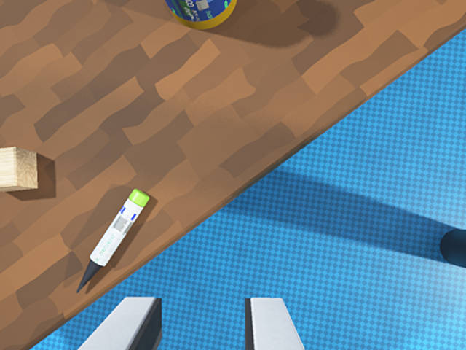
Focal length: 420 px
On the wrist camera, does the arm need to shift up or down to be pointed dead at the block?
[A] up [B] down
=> [A] up
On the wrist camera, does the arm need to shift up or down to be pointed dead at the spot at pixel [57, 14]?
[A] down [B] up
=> [B] up
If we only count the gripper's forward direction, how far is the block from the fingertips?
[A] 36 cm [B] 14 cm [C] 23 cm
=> [C] 23 cm
